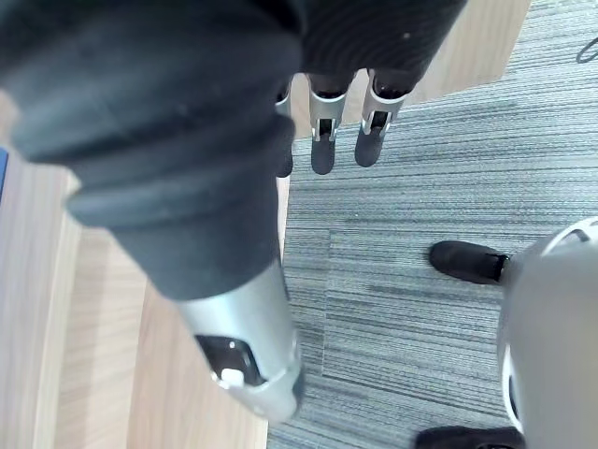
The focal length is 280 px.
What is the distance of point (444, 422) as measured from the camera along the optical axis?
1.675 feet

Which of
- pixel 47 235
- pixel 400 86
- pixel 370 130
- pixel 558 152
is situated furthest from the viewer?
pixel 558 152

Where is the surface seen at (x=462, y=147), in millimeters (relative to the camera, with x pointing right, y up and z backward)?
(336, 171, -550)

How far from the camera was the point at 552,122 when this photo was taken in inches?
19.52

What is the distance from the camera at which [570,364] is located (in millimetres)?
105

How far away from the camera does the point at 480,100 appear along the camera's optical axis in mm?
545

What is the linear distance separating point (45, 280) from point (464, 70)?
2.107 feet

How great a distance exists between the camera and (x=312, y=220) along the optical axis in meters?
0.657

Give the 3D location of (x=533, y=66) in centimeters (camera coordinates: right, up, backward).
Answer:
(45.0, 31.2, -51.5)

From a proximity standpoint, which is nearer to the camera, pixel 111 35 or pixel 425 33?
pixel 111 35

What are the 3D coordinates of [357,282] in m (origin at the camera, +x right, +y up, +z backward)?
(0.142, -0.101, -0.600)

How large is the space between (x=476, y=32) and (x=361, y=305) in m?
0.488

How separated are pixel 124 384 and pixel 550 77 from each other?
1107 mm

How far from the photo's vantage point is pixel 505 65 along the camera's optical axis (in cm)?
46.2

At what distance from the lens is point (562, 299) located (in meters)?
0.115

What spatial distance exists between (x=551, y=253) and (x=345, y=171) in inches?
20.57

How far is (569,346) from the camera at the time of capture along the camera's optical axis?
107mm

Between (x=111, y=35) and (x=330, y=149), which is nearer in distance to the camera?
(x=111, y=35)

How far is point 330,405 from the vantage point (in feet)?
1.949

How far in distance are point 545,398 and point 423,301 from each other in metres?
0.463

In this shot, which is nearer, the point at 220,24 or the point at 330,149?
the point at 220,24

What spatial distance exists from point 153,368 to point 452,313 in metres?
0.685

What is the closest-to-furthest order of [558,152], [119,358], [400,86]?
[400,86] < [558,152] < [119,358]
